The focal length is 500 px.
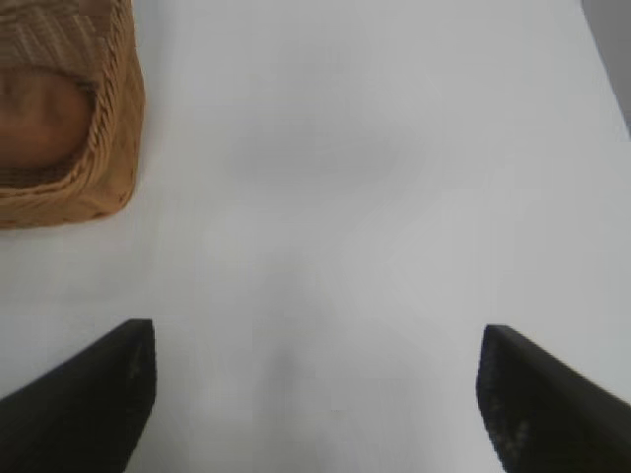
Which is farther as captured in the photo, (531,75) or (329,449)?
(531,75)

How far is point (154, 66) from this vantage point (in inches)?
17.02

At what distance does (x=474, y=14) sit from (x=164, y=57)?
0.899 feet

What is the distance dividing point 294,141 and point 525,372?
0.32 m

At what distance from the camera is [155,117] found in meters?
0.41

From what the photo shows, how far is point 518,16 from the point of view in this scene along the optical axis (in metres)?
0.45

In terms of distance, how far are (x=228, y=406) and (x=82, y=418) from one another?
25.2cm

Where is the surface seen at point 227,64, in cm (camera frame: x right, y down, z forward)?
(-7.7, -13.7, 43.2)

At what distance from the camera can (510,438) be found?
10.6cm

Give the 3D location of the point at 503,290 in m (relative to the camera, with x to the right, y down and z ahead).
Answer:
(0.127, 0.044, 0.349)

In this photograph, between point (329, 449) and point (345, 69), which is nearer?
point (329, 449)

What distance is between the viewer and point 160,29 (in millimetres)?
448

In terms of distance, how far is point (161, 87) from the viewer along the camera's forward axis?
42.4 centimetres

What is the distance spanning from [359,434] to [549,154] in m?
0.25

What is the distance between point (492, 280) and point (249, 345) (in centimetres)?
17.2

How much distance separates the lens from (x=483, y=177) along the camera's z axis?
385 millimetres

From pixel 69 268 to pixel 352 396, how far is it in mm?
220

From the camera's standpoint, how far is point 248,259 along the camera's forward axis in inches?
14.35

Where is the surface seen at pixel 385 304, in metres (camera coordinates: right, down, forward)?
(0.046, 0.054, 0.348)

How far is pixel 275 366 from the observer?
333 mm
